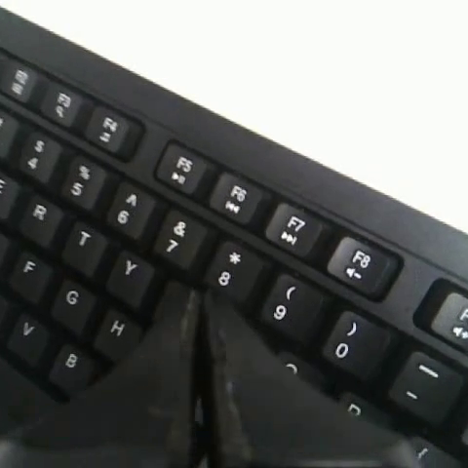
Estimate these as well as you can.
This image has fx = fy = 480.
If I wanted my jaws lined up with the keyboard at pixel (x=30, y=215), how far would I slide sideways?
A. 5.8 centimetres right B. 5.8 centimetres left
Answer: B
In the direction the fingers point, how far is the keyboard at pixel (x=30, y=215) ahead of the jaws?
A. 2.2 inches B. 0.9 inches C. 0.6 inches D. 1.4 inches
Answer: A
